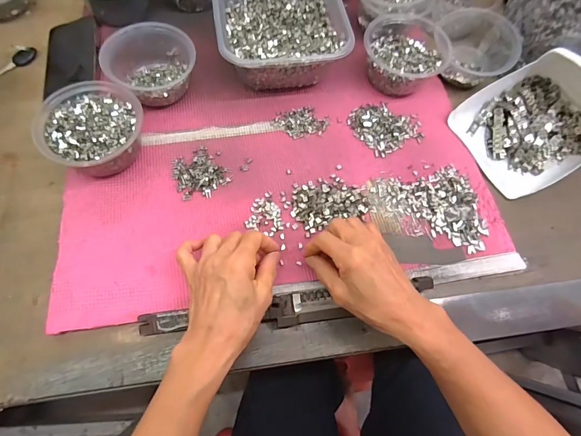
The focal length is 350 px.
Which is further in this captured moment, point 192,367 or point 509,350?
point 509,350

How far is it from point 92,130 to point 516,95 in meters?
0.552

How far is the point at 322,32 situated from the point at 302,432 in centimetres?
56.8

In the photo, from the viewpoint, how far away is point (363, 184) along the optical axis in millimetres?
451

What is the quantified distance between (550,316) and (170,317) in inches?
16.40

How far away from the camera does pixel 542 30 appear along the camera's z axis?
0.478 metres

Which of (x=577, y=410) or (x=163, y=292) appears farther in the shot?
(x=577, y=410)

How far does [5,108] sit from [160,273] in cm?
33.4

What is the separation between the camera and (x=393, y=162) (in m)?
0.468

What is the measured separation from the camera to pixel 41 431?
79.7 cm

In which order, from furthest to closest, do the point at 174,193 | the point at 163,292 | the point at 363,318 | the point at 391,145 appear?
the point at 391,145, the point at 174,193, the point at 163,292, the point at 363,318

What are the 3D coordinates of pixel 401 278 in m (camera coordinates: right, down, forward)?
(0.103, 0.056, 0.335)

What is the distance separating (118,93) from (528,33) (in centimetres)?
54.8

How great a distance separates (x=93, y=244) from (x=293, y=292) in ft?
0.757

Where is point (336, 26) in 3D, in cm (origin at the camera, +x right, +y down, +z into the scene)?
(6.2, -25.8, 47.1)

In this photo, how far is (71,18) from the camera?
538 mm

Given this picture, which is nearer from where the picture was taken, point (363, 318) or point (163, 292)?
point (363, 318)

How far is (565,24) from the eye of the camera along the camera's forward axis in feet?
1.503

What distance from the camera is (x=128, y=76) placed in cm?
47.0

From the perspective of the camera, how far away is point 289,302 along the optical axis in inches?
14.89

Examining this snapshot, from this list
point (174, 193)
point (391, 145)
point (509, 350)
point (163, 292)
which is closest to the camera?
point (163, 292)

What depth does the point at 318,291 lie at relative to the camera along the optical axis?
1.258ft

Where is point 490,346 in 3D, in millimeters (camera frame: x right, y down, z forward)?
(595, 383, 1090)
